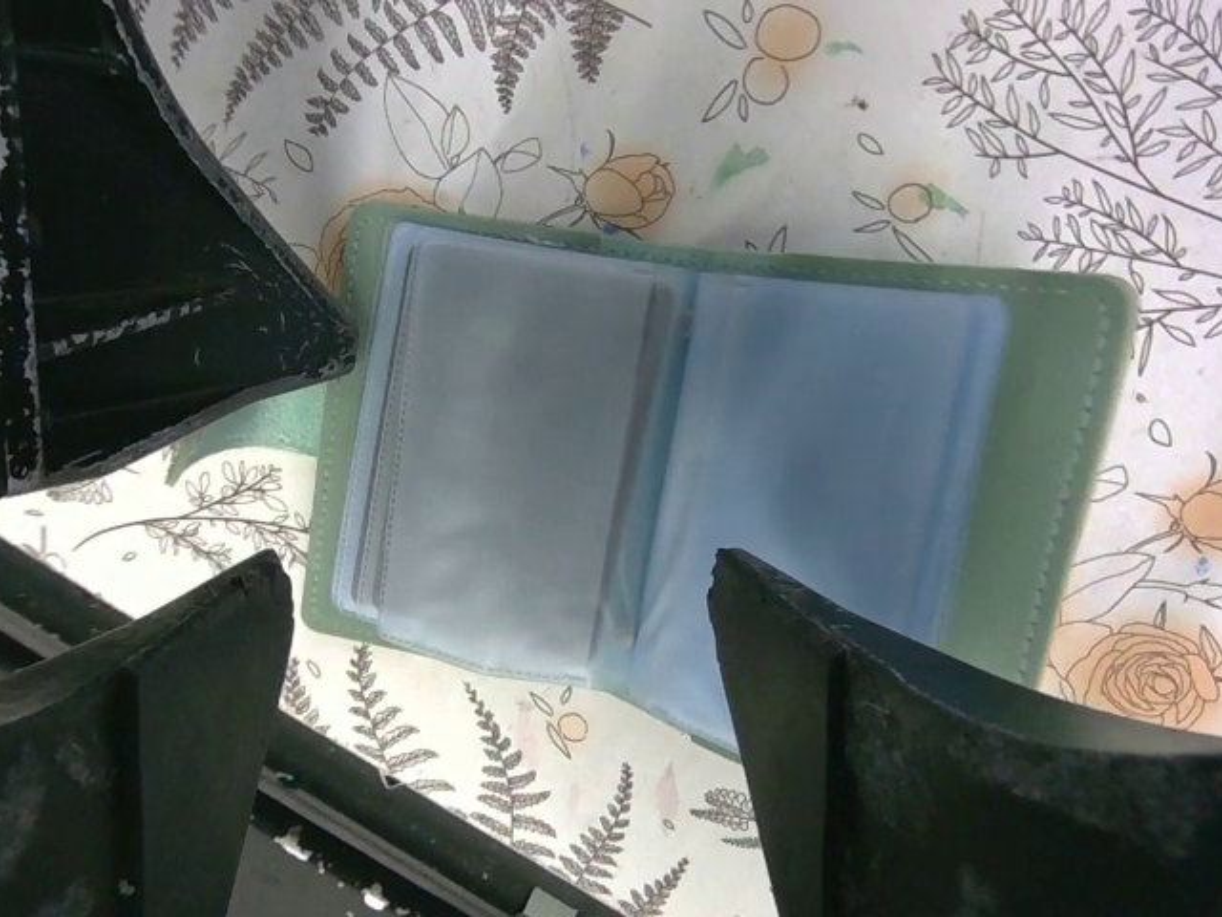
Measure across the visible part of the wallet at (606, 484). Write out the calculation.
Real size ~ 15.4 cm
Edges: (319, 456), (1077, 532)
Size in pixels = sqrt((1077 - 319)**2 + (532 - 456)**2) = 762 px
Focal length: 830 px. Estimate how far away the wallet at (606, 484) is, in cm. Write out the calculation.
Depth = focal length * real size / size in pixels = 830 * 15.4 / 762 = 16.8 cm
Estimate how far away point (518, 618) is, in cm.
18.7
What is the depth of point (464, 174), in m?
0.186
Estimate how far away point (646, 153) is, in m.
0.177
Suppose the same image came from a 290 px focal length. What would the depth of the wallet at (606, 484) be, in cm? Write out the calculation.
Depth = focal length * real size / size in pixels = 290 * 15.4 / 762 = 5.9 cm
